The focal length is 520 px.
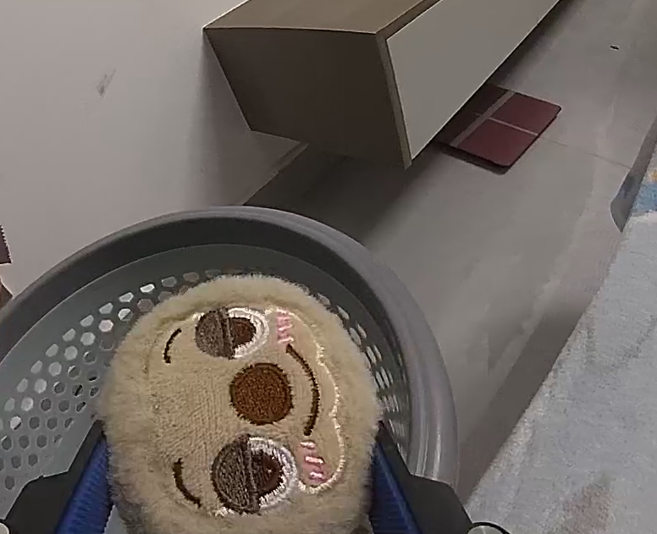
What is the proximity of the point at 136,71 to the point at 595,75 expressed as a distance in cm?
103.6

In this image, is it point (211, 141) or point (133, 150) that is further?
point (211, 141)

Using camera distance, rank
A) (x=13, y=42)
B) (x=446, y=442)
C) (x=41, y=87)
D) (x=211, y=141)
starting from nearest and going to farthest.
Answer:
(x=446, y=442), (x=13, y=42), (x=41, y=87), (x=211, y=141)

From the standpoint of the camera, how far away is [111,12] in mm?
608

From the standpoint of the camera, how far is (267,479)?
9.7 cm

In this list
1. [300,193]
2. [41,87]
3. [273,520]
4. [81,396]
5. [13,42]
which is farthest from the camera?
[300,193]

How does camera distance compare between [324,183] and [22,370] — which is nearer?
[22,370]

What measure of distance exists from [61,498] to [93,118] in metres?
0.679

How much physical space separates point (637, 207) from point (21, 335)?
0.347 m

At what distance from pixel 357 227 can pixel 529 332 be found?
35.7 centimetres

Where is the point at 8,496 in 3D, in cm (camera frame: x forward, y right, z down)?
(24.3, -18.5, 13.5)

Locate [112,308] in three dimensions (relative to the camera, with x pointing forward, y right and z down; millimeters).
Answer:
(297, -131, 24)

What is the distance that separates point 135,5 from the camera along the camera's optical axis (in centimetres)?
63.3

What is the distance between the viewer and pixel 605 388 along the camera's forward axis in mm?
176

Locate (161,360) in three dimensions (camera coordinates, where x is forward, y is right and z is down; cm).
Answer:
(10.8, -3.6, 2.0)

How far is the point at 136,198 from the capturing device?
0.743 metres

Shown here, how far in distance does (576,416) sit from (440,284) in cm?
62.8

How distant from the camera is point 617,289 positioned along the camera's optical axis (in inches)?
8.05

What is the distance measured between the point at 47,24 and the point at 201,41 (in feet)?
0.813

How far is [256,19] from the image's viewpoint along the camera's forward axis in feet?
2.266

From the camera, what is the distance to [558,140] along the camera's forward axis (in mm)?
955

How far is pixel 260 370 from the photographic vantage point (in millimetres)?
107

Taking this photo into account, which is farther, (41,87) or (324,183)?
(324,183)
